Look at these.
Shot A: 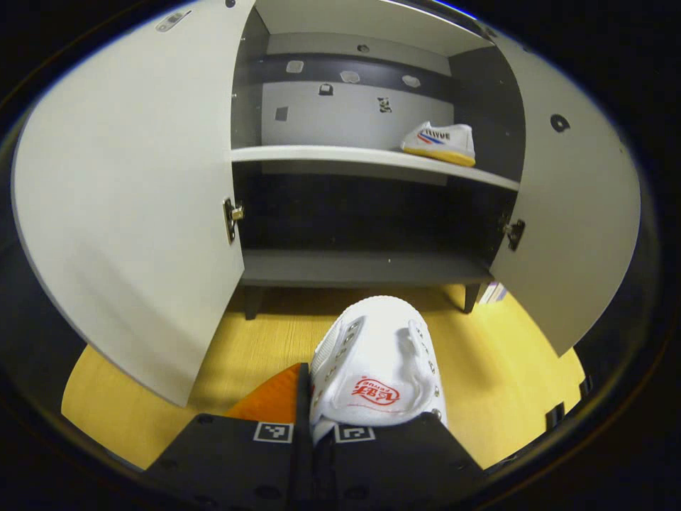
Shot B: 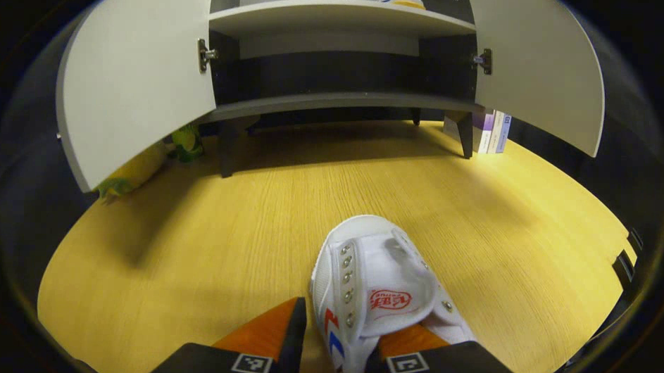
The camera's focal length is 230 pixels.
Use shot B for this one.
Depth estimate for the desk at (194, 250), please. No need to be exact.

Its depth is about 0.22 m.

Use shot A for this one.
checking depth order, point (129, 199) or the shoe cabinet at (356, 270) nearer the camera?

That would be point (129, 199).

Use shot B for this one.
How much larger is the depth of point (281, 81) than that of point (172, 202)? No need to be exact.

Close to 0.21 m.

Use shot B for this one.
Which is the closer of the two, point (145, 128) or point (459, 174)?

Going with point (145, 128).

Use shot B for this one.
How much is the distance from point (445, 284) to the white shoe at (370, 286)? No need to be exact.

Estimated: 0.09 m.

